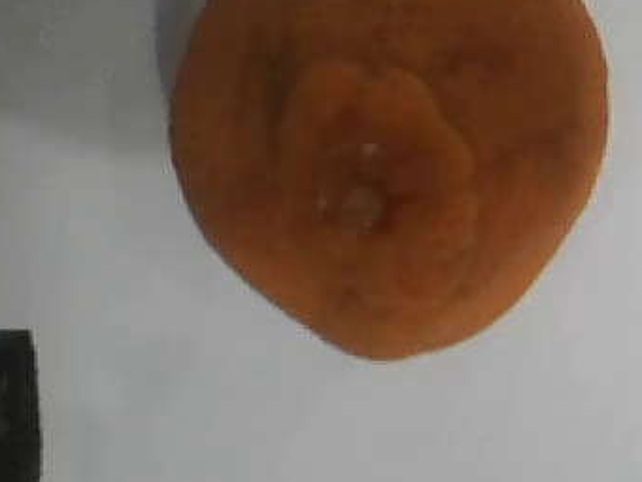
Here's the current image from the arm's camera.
- which farther pixel (610, 138) or pixel (471, 74): Pixel (610, 138)
- pixel (70, 418) minus the orange @ (389, 121) depth: 8.9cm
- pixel (452, 361) range from camera: 21.4cm
